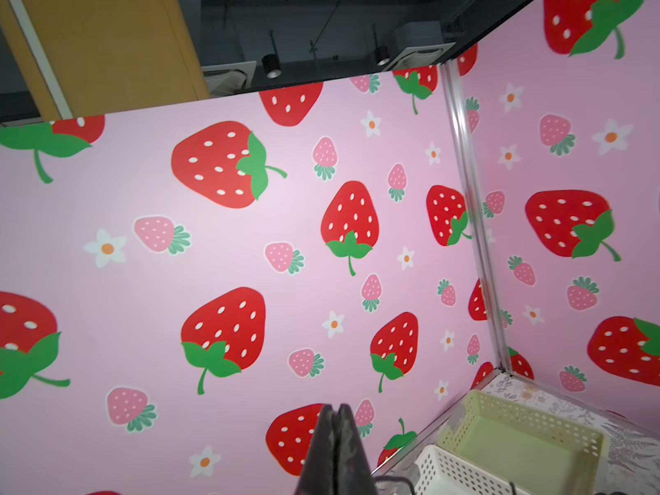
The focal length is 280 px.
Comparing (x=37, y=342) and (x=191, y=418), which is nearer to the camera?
(x=37, y=342)

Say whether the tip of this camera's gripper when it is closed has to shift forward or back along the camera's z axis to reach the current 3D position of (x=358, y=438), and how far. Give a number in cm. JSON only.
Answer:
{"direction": "back", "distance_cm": 1.9}

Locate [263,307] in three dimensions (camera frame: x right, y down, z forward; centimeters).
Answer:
(-15.1, 13.0, 62.7)

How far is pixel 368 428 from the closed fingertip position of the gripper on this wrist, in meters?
0.784

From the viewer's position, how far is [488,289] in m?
0.909

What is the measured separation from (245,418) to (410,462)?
1.533 ft

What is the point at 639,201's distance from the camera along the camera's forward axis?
1.781 ft

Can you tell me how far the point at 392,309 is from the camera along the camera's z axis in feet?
2.541

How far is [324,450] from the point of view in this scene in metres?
0.069

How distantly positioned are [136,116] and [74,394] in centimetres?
47.8

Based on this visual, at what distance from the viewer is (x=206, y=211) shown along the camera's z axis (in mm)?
575

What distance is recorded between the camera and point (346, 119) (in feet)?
2.278

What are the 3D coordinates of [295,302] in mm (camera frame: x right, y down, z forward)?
(-83, 126, 658)

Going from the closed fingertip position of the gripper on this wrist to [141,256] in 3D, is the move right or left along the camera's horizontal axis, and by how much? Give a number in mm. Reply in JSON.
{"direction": "left", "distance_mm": 356}

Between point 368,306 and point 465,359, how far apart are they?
0.434m

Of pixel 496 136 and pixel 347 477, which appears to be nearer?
pixel 347 477

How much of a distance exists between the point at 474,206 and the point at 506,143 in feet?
0.623

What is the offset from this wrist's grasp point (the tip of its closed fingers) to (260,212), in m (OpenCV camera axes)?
(-0.156, -0.125, 0.527)

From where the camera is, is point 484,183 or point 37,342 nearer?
point 37,342

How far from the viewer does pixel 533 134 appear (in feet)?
2.207

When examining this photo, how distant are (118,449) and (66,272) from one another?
323 mm

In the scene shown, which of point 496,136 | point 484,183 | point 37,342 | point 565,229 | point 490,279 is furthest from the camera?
point 490,279

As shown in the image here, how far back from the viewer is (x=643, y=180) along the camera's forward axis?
52.9 cm

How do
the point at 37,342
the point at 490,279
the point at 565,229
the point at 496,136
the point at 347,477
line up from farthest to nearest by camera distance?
1. the point at 490,279
2. the point at 496,136
3. the point at 565,229
4. the point at 37,342
5. the point at 347,477

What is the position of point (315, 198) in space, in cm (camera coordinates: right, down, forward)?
(-3.4, -10.7, 67.0)

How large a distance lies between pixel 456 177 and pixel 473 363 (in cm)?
58.4

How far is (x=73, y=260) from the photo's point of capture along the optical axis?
489mm
